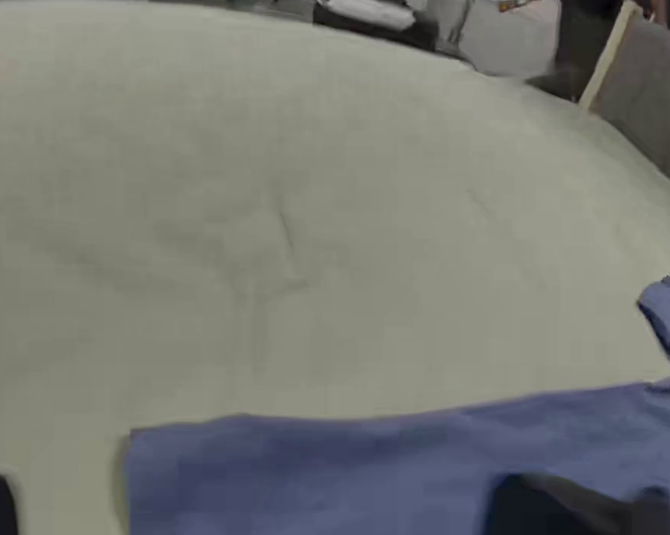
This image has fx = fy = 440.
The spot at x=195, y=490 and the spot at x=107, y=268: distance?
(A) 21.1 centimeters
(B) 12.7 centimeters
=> B
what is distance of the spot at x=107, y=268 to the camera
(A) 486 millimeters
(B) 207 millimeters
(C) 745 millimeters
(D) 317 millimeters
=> B
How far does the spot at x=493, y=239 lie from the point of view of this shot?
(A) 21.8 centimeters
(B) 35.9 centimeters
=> B
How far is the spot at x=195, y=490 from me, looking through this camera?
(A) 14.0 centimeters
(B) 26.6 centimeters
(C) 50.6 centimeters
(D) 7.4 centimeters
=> A
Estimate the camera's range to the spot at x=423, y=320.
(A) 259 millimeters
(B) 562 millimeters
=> A
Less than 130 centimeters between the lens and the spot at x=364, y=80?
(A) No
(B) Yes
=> B
